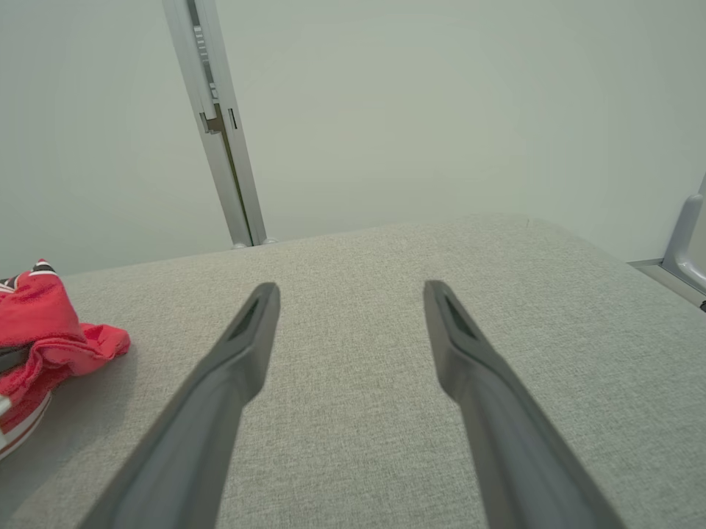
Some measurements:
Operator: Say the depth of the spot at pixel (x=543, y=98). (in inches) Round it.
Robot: 27 inches
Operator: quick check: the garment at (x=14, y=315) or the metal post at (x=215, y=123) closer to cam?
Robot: the garment
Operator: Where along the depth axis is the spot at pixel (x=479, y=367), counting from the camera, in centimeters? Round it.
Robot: 8 centimeters
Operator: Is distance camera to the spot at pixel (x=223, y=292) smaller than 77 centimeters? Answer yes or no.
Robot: yes
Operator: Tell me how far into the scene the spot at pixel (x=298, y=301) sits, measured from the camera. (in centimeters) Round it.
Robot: 33 centimeters
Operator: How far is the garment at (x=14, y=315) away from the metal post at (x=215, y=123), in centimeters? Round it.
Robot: 53 centimeters
